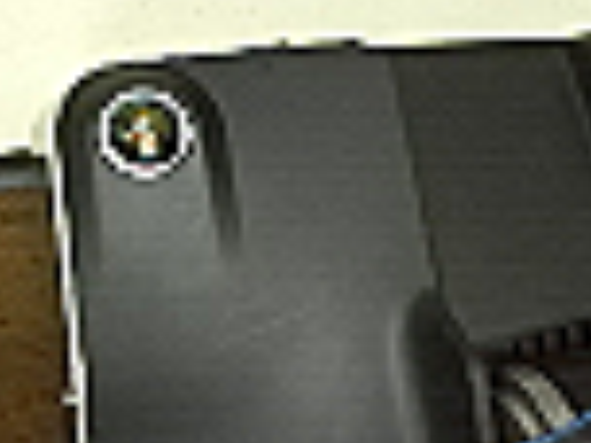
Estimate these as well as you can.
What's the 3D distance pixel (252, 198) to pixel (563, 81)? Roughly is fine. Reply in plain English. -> Pixel (563, 81) lies at a distance from pixel (252, 198) of about 293 mm.
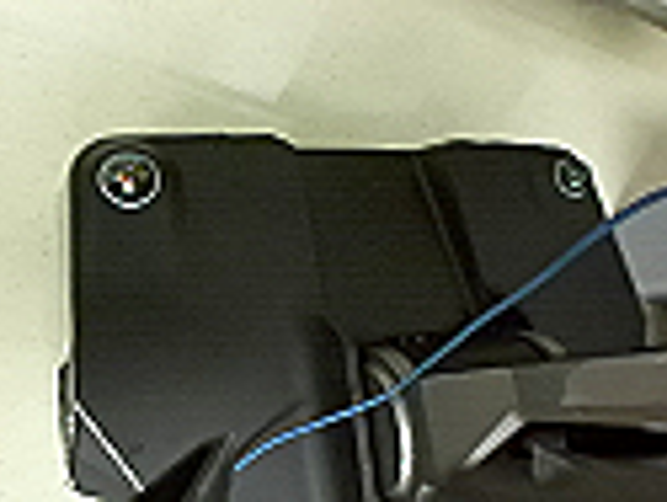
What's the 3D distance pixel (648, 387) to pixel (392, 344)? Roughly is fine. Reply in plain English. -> Pixel (392, 344) lies at a distance from pixel (648, 387) of about 234 mm.
